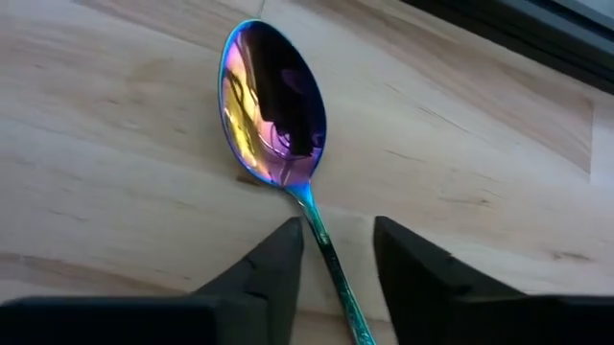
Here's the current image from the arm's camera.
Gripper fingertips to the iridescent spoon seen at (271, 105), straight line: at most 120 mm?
yes
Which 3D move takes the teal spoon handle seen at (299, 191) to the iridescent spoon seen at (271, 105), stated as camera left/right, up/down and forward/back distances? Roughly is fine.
left 9 mm; up 28 mm; back 4 mm
